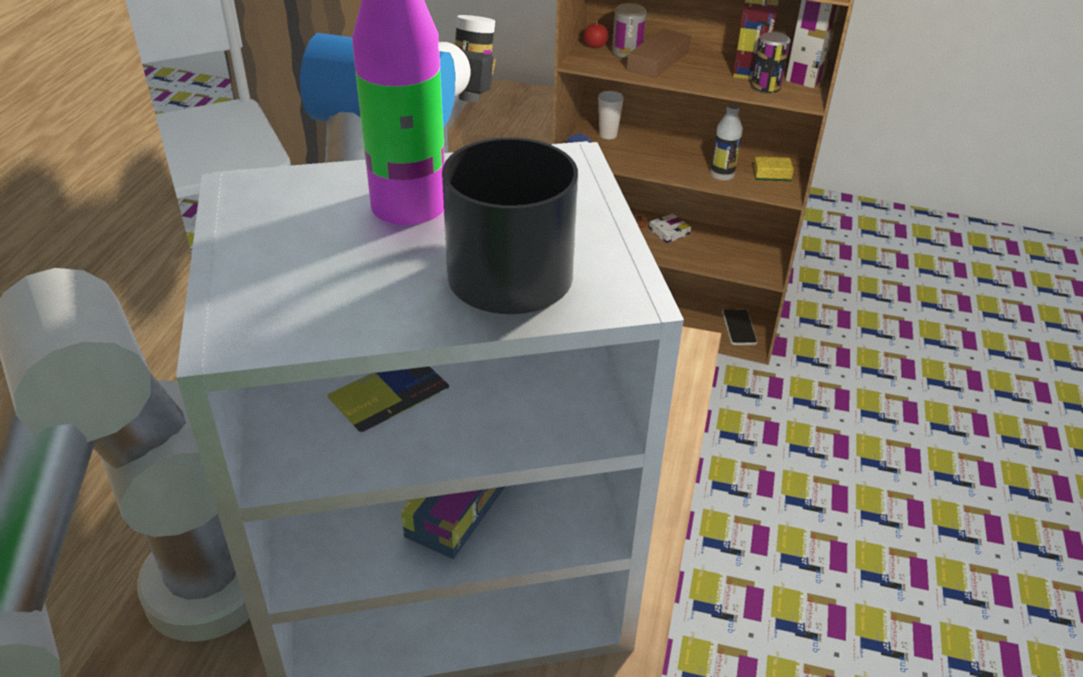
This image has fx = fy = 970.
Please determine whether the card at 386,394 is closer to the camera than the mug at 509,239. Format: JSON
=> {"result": false}
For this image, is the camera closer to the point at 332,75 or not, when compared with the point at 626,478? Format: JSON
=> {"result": false}
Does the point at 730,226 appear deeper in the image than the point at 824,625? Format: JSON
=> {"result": true}
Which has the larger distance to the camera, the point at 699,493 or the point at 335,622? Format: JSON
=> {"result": "point at 699,493"}
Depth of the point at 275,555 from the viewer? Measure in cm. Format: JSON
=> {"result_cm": 82.7}
